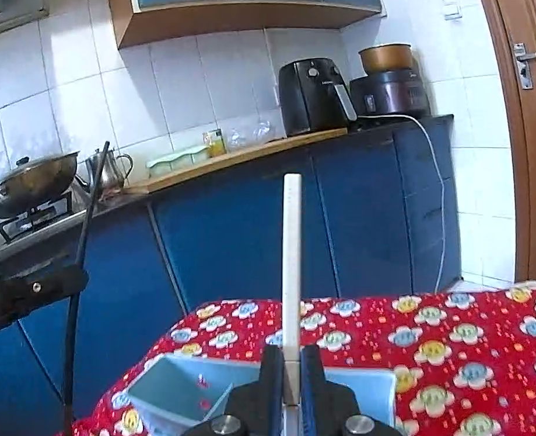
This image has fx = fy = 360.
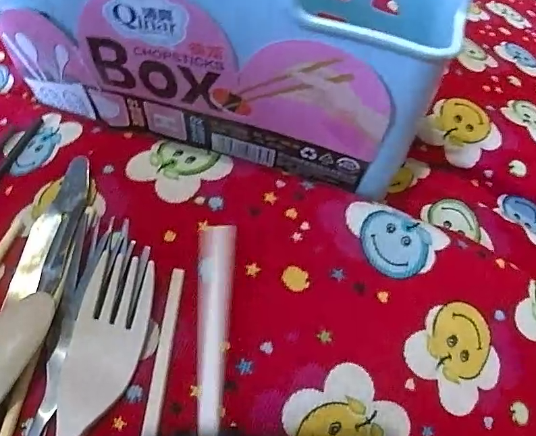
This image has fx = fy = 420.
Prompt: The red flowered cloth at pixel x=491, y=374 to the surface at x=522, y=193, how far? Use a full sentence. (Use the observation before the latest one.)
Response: The actual distance between the red flowered cloth at pixel x=491, y=374 and the surface at x=522, y=193 is close to 121.4 cm.

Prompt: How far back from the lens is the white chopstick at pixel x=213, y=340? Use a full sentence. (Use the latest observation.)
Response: The z-distance from the camera to the white chopstick at pixel x=213, y=340 is 12.3 cm.

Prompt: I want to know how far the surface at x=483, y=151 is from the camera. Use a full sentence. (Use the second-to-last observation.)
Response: The surface at x=483, y=151 has a depth from the camera of 127.0 cm.

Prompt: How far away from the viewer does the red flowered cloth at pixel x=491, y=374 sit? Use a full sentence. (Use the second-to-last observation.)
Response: The red flowered cloth at pixel x=491, y=374 is at a depth of 27.4 cm.

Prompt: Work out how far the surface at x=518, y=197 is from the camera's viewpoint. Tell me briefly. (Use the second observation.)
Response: The surface at x=518, y=197 sits 18.1 cm from the camera.

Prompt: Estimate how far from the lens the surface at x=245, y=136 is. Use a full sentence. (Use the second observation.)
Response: The surface at x=245, y=136 has a depth from the camera of 15.9 cm.

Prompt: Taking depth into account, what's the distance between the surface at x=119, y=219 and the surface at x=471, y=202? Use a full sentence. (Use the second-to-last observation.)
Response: The surface at x=119, y=219 and the surface at x=471, y=202 sit about 138.0 cm from each other.

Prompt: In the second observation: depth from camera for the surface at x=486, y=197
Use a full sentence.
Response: The range from the camera to the surface at x=486, y=197 is 18.6 cm.

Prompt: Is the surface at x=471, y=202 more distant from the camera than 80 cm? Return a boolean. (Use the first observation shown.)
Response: true

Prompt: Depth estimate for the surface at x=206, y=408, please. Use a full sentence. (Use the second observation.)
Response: Seen from the camera, the surface at x=206, y=408 lies at a depth of 11.2 cm.

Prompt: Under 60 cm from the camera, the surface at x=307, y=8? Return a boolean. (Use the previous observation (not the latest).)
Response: false

